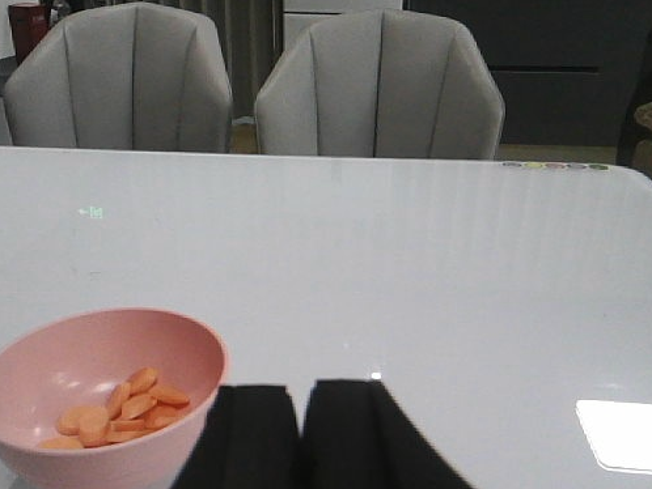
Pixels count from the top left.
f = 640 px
Operator: depth from camera for the bowl located at <100, 403>
(A) 384 millimeters
(B) 248 millimeters
Robot: A
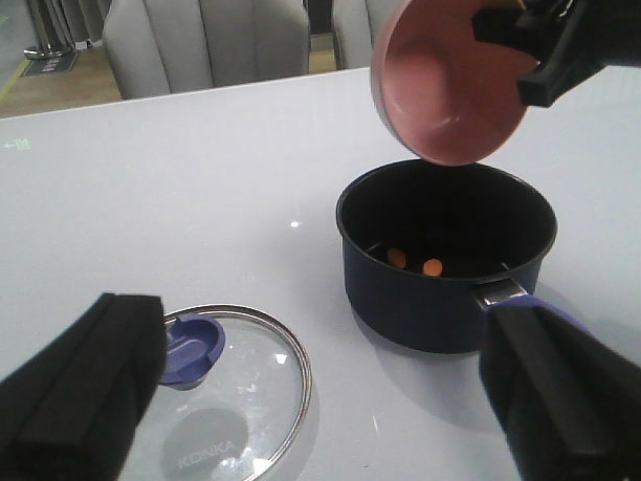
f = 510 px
Operator: depth from camera for the ham located at <433, 267>
(A) 1052 millimeters
(B) 492 millimeters
Robot: B
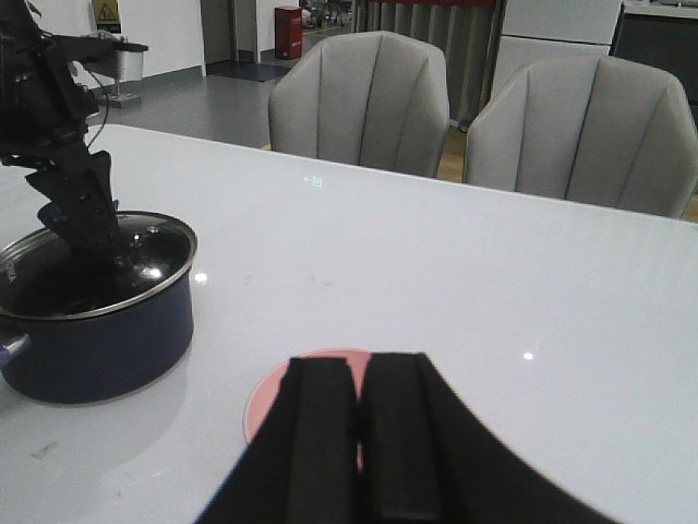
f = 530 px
Operator: depth from camera for the pot located at <97, 328>
(A) 1835 millimeters
(B) 863 millimeters
(C) 3899 millimeters
(D) 406 millimeters
Robot: D
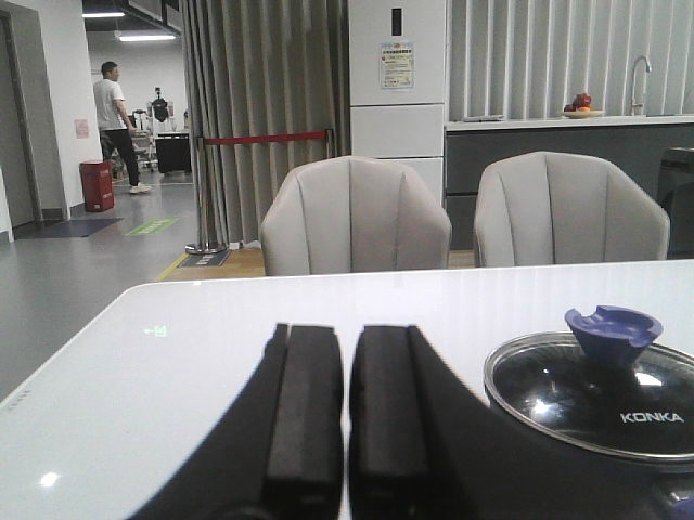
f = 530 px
Operator: depth from camera for the spot at <414, 480>
(A) 77 millimeters
(B) 147 millimeters
Robot: A
